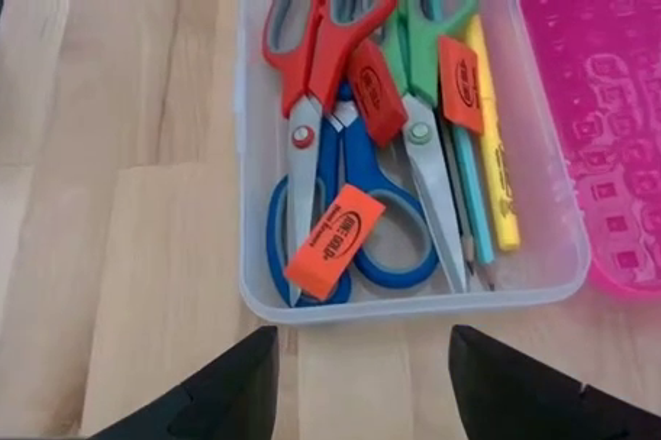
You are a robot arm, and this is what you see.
Hey, how wide's the orange eraser at column 313, row 269?
Edge to edge, the orange eraser at column 313, row 269 spans 2.0 cm.
What is the true length of the orange eraser at column 313, row 269, not its size in pixels?
The estimate for the length of the orange eraser at column 313, row 269 is 4.8 cm.
How do the orange eraser at column 313, row 269 and the yellow pencil compare, which is closer to the camera?
In this photo, of the orange eraser at column 313, row 269 and the yellow pencil, the one closer to the camera is the orange eraser.
